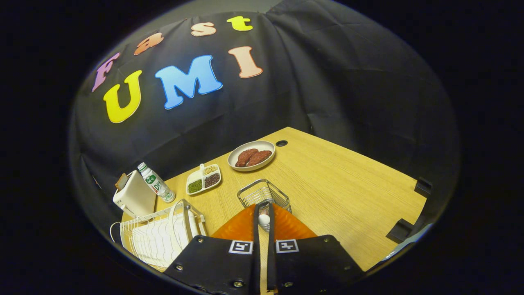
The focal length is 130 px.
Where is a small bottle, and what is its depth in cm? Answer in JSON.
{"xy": [153, 180], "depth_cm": 31.6}
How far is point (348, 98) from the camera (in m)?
0.60
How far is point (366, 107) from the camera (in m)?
0.53
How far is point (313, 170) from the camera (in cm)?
37.4
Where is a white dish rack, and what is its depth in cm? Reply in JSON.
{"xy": [177, 226], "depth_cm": 26.0}
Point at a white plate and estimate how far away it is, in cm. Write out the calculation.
Position in the image: (260, 144)
Opposite edges: (229, 163), (275, 148)
Size in pixels = √((275 − 229)² + (163 − 148)²) = 48 px
Actual size ≈ 18.9 cm
Depth = focal length × actual size ÷ size in pixels = 130 × 18.9 ÷ 48 = 51.2 cm
